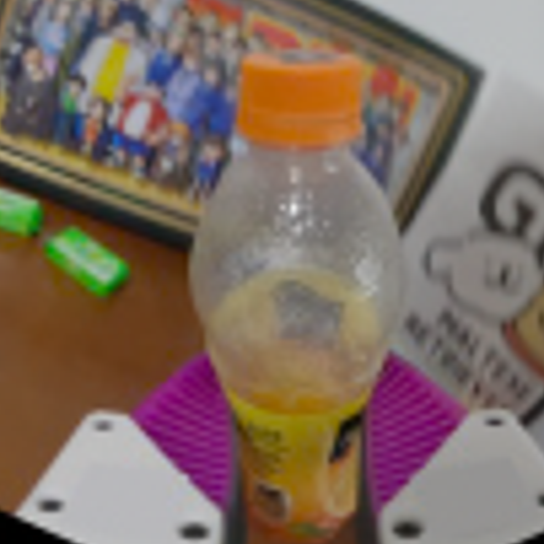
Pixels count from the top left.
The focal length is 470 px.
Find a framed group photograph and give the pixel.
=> (153, 61)
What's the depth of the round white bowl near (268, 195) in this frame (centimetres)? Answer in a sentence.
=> This image doesn't seem to have a round white bowl in it.
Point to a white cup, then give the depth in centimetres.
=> This photo doesn't show any white cup.
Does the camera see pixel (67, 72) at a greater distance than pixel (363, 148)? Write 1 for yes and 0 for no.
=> 0
